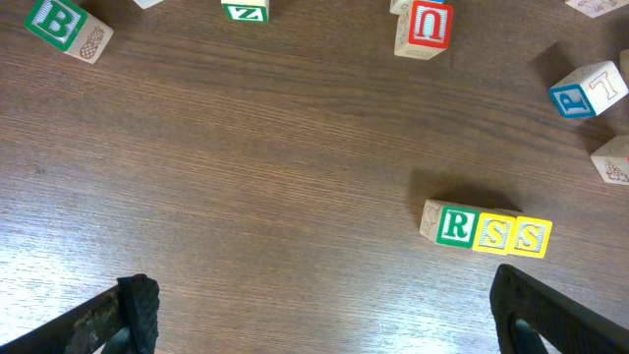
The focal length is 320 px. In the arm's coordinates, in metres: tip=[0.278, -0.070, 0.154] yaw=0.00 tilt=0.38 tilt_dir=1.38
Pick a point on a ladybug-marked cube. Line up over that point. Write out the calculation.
Ladybug-marked cube: at (593, 88)
Going straight down, the gripper lands at: (297, 202)
Offset right in the image ≈ 0.223 m
Offset up in the image ≈ 0.093 m
Image right, in the arm's axes = (cos(yaw), sin(yaw)) = (cos(0.00), sin(0.00)) = (1.000, 0.000)
Image up, in the arm's axes = (-sin(yaw), cos(yaw)) = (0.000, 1.000)
Move = offset right × image right + offset up × image up = 0.223 × (1.000, 0.000) + 0.093 × (0.000, 1.000) = (0.223, 0.093) m
Target = tip + move = (0.278, -0.070) + (0.223, 0.093) = (0.501, 0.023) m
Distance to move = √(0.223² + 0.093²) = 0.242 m
Lined up already (within 0.02 m)? 0.242 ≥ 0.02, so no
